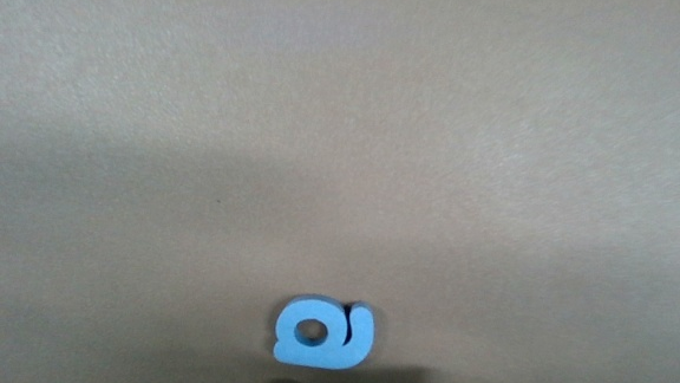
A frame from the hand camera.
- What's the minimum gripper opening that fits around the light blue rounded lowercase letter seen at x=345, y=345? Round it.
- Approximately 0.03 m.
